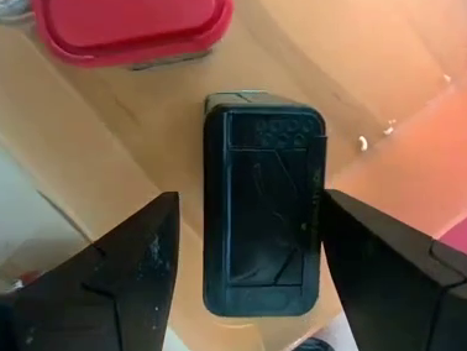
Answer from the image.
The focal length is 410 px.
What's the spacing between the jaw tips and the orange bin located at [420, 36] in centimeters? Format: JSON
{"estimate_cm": 12.7}
